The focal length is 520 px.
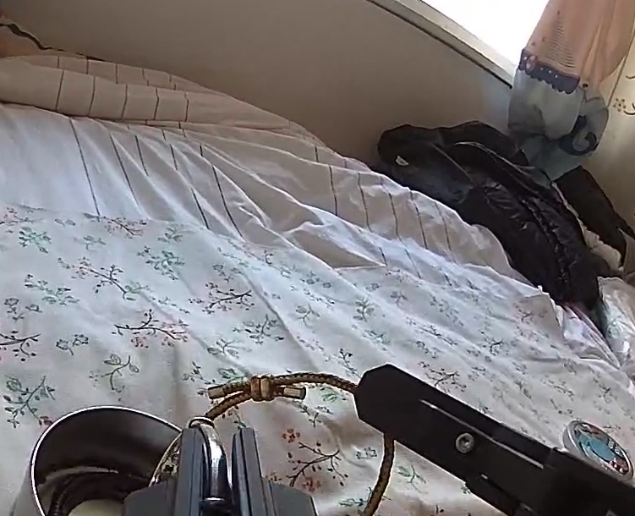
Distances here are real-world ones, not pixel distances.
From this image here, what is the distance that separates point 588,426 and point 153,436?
50.6 cm

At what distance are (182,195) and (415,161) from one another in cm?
61.6

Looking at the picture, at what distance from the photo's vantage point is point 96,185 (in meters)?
0.578

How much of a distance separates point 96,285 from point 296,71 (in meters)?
0.877

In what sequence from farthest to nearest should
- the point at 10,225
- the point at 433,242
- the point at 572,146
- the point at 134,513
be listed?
the point at 572,146 → the point at 433,242 → the point at 10,225 → the point at 134,513

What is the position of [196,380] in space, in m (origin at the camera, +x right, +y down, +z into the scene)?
(-0.078, 0.079, 0.326)

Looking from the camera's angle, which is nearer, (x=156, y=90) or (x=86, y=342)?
(x=86, y=342)

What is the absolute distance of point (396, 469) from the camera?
0.335 metres

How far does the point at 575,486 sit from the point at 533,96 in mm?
1449

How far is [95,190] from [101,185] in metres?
0.014

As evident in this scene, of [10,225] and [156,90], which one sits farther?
[156,90]

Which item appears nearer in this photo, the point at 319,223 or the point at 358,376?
the point at 358,376

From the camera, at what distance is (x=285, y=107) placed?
3.821ft

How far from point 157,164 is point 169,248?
228mm

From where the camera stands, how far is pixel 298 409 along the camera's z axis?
33.6 cm

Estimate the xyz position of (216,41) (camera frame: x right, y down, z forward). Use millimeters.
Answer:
(-195, -460, 1024)

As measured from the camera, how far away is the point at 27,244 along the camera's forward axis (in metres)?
0.397

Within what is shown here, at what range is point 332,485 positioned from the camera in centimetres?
29.9

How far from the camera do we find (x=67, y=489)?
0.210 meters

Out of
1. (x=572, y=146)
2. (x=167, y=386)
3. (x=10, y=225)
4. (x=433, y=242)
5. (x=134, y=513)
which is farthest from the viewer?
(x=572, y=146)

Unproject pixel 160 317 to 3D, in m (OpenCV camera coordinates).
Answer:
(-0.118, 0.044, 0.379)

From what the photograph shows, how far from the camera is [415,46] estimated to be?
1257mm

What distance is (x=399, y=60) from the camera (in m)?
1.253
